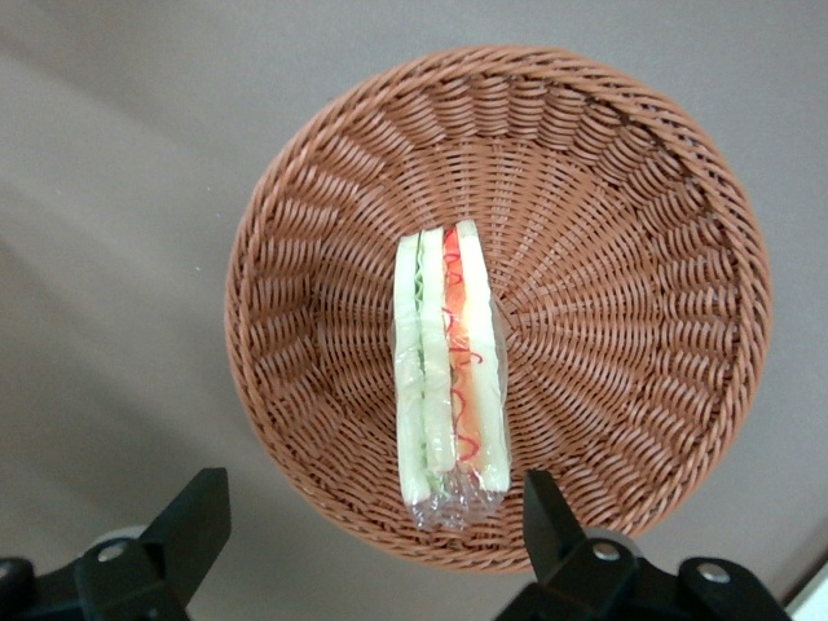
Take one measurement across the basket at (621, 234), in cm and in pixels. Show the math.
Physical size ≈ 29.0 cm
Opposite edges: (237, 386), (758, 225)
Size in pixels = sqrt((758 - 237)^2 + (386 - 225)^2) = 545 px
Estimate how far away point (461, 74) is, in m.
0.246
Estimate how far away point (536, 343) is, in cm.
31.4
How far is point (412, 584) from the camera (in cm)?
36.9
